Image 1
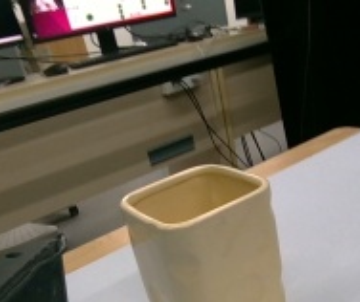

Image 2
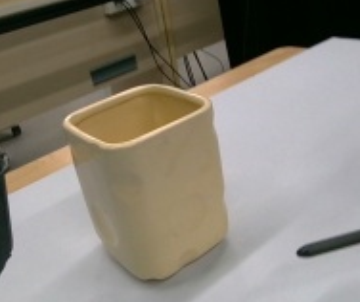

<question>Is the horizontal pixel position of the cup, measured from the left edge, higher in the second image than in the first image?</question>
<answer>no</answer>
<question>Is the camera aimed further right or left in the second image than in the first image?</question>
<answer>right</answer>
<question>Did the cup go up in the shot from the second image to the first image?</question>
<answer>no</answer>
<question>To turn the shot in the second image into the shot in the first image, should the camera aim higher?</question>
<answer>yes</answer>
